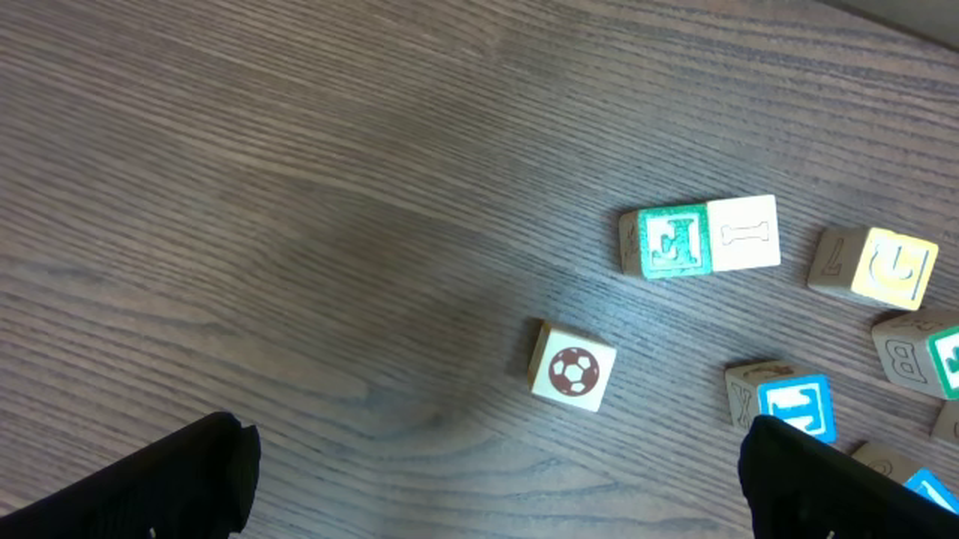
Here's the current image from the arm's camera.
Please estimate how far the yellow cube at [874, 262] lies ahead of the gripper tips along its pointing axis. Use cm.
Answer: 11.8
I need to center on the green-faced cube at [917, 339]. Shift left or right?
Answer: right
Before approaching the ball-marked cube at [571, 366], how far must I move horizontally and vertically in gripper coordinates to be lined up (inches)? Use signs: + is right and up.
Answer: [1.6, -2.3]
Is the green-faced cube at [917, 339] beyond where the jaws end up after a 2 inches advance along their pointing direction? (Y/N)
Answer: Y.
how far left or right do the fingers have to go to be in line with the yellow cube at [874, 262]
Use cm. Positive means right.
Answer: 17.1
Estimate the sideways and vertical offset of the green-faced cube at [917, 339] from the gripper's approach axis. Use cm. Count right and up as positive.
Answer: [19.4, -4.8]
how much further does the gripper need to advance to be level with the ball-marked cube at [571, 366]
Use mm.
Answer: 101
